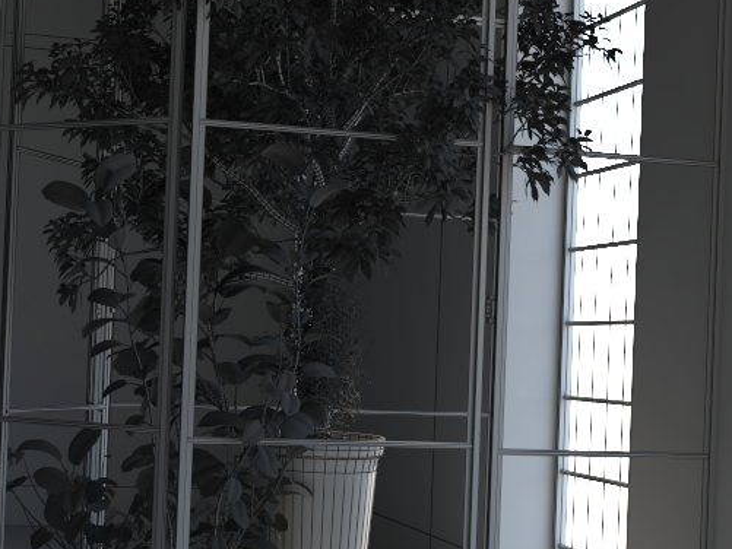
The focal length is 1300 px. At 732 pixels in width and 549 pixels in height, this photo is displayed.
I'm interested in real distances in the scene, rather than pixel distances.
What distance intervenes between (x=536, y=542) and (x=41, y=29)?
562 cm

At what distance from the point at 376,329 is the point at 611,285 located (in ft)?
8.90

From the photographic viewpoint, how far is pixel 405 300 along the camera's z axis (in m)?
8.97

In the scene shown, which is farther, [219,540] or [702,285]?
[702,285]

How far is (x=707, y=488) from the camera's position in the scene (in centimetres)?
513

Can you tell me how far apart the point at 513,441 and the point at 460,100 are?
10.5 ft

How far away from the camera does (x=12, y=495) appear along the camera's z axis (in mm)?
9874

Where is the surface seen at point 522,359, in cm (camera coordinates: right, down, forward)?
(88, 49, 748)

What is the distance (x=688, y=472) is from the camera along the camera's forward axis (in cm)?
531

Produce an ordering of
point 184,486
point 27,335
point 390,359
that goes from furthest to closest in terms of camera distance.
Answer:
point 27,335, point 390,359, point 184,486

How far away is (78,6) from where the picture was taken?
1023 cm

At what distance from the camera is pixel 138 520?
4797mm

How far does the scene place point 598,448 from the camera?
713 cm

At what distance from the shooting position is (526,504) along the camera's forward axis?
24.4 ft

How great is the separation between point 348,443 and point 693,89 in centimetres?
209

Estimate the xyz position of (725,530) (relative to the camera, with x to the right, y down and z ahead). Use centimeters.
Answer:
(136, 98, 505)

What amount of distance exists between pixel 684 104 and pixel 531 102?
900 millimetres

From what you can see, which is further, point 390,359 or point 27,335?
point 27,335

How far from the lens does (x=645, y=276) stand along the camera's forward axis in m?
5.71

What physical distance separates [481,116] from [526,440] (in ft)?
9.94

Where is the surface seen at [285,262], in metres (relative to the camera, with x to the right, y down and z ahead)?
(-0.28, -0.04, 4.54)

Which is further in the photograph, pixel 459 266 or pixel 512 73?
pixel 459 266

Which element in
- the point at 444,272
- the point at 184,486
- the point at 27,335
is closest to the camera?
the point at 184,486
